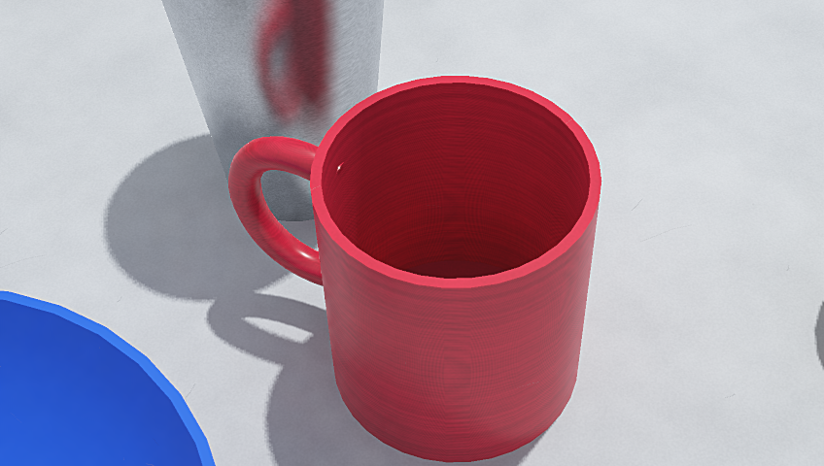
<question>Please report the distance between the lens and the mug seen at (443, 216).</question>
<answer>About 0.405 m</answer>
<question>depth from camera for the spot at pixel (303, 60)</question>
<answer>About 0.376 m</answer>
<question>What's the distance from my viewpoint to the spot at pixel (94, 379)?</question>
<answer>About 0.347 m</answer>
<question>Ranking the spot at pixel (14, 294) and the spot at pixel (409, 239) by distance from the camera, which comes out farther?</question>
<answer>The spot at pixel (409, 239)</answer>
<question>Measure the mug seen at (443, 216) to the spot at pixel (94, 379), straight line.</question>
<answer>About 0.122 m</answer>
